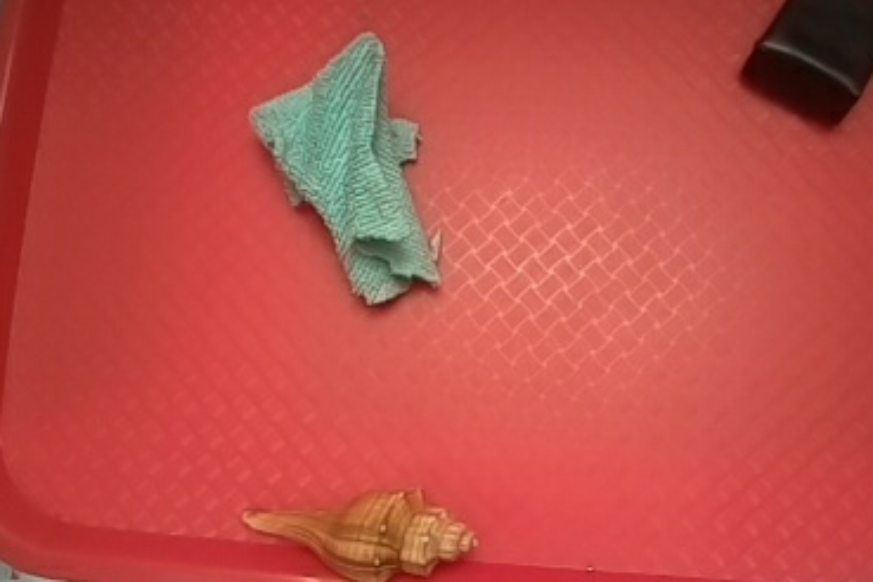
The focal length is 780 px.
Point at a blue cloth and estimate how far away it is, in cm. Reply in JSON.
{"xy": [351, 162], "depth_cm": 27.5}
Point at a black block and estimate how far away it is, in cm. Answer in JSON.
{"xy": [822, 41], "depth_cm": 28.4}
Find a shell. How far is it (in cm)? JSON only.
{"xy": [370, 533], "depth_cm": 27.3}
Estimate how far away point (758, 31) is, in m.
0.300
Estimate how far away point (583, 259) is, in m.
0.295
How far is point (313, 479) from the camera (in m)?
0.291
